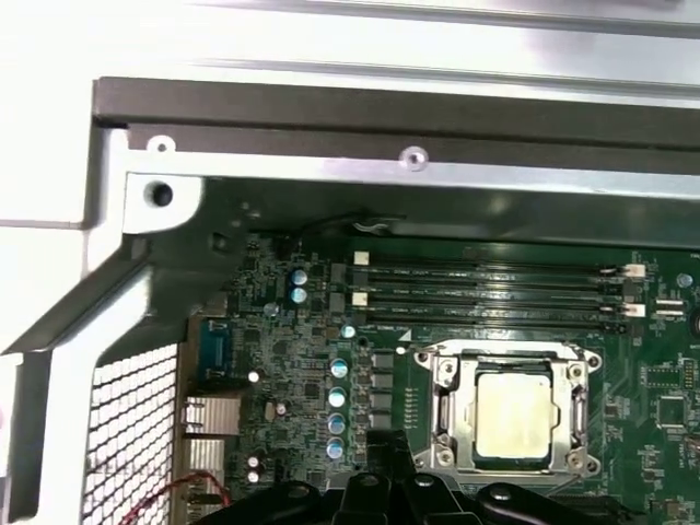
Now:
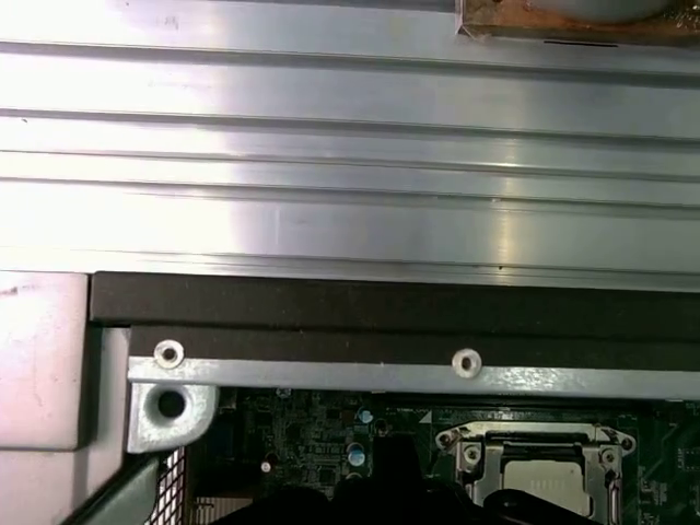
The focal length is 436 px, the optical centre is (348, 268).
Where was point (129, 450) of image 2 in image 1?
[126, 231]
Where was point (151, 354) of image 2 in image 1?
[146, 148]
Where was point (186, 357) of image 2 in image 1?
[176, 150]
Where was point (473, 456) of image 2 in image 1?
[449, 370]
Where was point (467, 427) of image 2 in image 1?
[444, 344]
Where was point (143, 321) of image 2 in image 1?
[141, 118]
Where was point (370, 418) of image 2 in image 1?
[352, 333]
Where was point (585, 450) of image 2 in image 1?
[554, 365]
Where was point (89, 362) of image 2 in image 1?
[93, 155]
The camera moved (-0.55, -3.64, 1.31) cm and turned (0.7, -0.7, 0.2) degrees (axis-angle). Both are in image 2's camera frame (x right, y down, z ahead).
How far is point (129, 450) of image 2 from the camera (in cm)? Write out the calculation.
Same point in image 1: (126, 231)
Lens distortion: small
With the camera's turn undone = (126, 231) rotated by (-0.7, 0.7, -0.2) degrees = (133, 237)
Parallax in y = 237 - 450 = -213 px
Pixels from centre = 237 - 268 = -31 px
Depth = (focal length * move down - pixels from centre * move ahead) / parallax = (436 * (-3.64) - (-31) * 1.31) / (-213) = (-1587.04 - (-40.61)) / (-213) = -1546.43 / (-213) = 7.3 cm
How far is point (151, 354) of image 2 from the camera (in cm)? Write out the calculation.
Same point in image 1: (146, 148)
Lens distortion: small
With the camera's turn undone = (146, 148) rotated by (-0.7, 0.7, -0.2) degrees = (153, 155)
Parallax in y = 155 - 354 = -199 px
Pixels from centre = 155 - 268 = -113 px
Depth = (focal length * move down - pixels from centre * move ahead) / parallax = (436 * (-3.64) - (-113) * 1.31) / (-199) = (-1587.04 - (-148.03)) / (-199) = -1439.01 / (-199) = 7.2 cm
